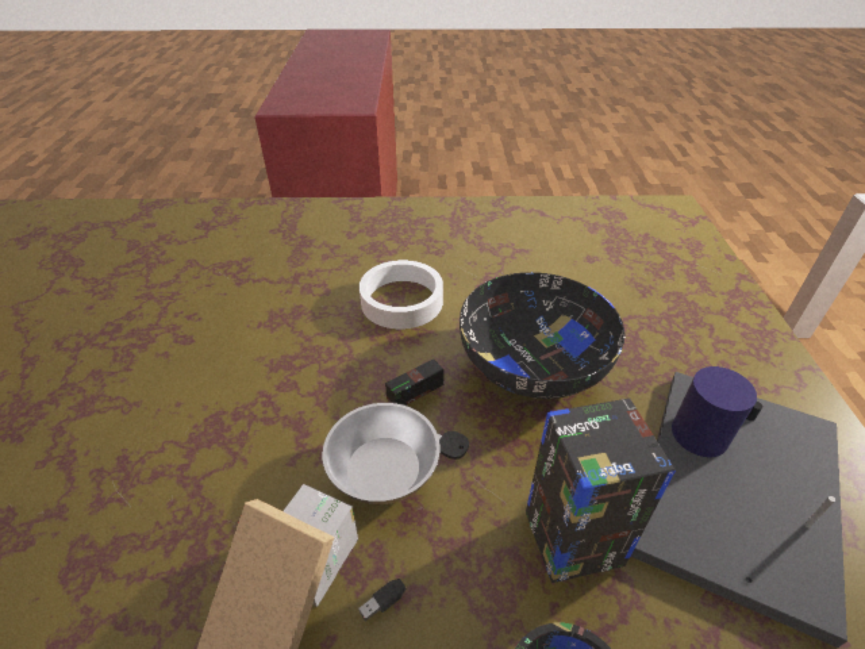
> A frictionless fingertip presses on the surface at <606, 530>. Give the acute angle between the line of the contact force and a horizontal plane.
Roughly 0°.
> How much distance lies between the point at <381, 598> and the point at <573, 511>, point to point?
Roughly 14.5 cm.
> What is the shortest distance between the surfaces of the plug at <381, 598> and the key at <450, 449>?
Roughly 10.9 cm.
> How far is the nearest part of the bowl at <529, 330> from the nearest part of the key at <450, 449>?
Roughly 5.3 cm.
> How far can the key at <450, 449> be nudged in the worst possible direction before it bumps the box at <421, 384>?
Roughly 2.7 cm.
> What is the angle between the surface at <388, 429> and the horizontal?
Roughly 55°.
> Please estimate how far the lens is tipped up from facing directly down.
Roughly 48°.
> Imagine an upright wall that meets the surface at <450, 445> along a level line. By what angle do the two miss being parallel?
Roughly 90°.
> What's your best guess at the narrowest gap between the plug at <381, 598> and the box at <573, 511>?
Roughly 10.0 cm.
